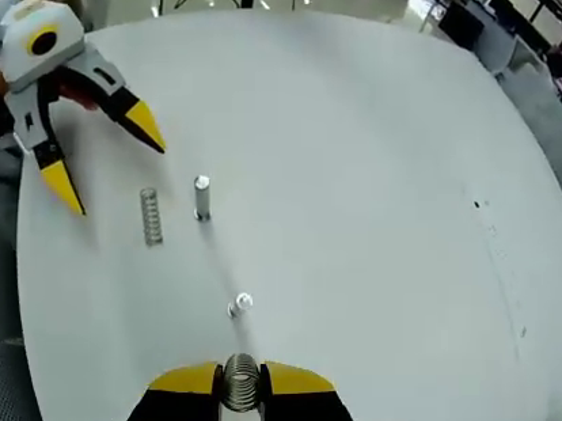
how far apart the spot at 243,363 and the spot at 40,35
[a] 12 centimeters [b] 17 centimeters [c] 24 centimeters
c
Figure out whether the spot at 40,35 or the spot at 3,154 is nearer the camera.
[a] the spot at 40,35 [b] the spot at 3,154
a
how much deeper in the frame is the spot at 147,287 than the spot at 243,363
[a] 10 centimeters [b] 5 centimeters
a
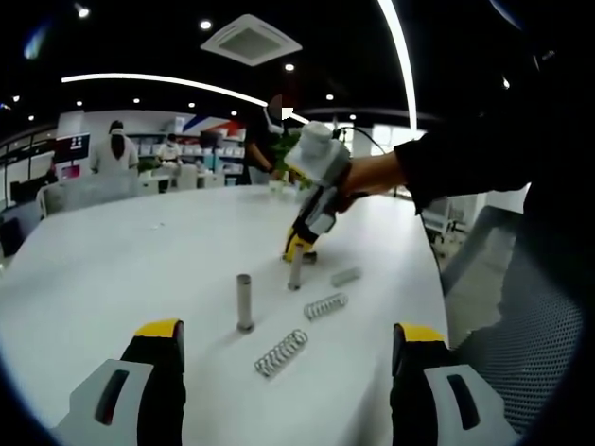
how far apart the spot at 231,326 and the spot at 241,204
[a] 63 centimeters [b] 39 centimeters
a
Figure out whether the spot at 386,127 or the spot at 305,117 is nearer the camera.
[a] the spot at 386,127 [b] the spot at 305,117
a
how much deeper in the frame is the spot at 348,116 than the spot at 231,326
[a] 432 centimeters [b] 636 centimeters
a
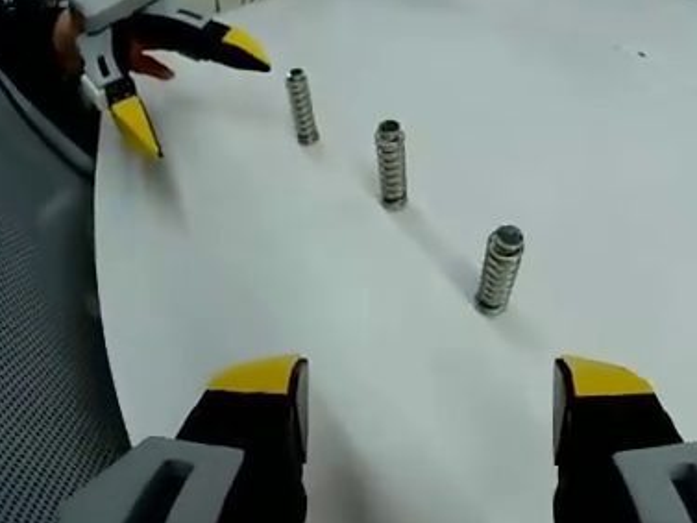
how far apart the spot at 681,250 and the spot at 237,141
[a] 64 centimeters [b] 34 centimeters
b
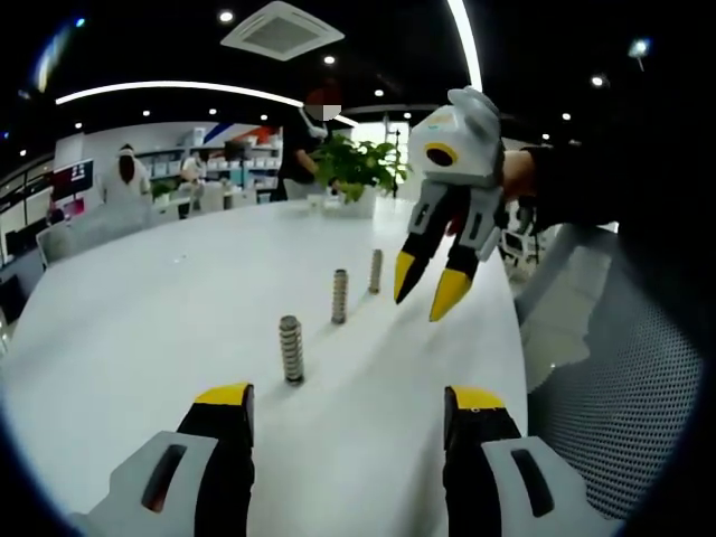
how far apart the spot at 393,123 and the spot at 205,295
[a] 546 centimeters [b] 250 centimeters
a
